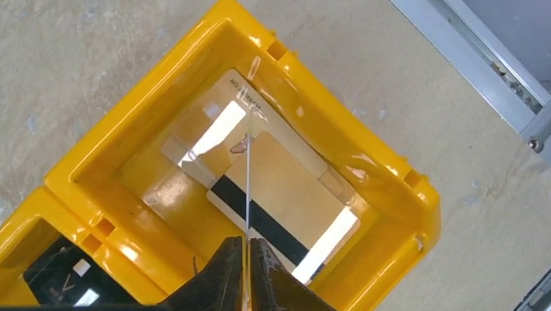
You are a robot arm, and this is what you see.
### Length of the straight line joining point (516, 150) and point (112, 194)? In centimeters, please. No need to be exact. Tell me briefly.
The straight-line distance between point (516, 150) and point (112, 194) is 26 centimeters.

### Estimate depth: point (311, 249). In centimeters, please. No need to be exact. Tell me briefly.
From the viewpoint of this photo, point (311, 249) is 26 centimeters away.

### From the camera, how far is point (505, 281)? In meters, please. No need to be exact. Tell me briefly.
The depth of point (505, 281) is 0.30 meters.

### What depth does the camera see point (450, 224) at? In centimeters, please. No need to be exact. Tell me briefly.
From where the picture was taken, point (450, 224) is about 29 centimeters away.

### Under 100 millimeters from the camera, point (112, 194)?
No.

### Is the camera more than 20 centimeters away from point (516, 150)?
Yes.

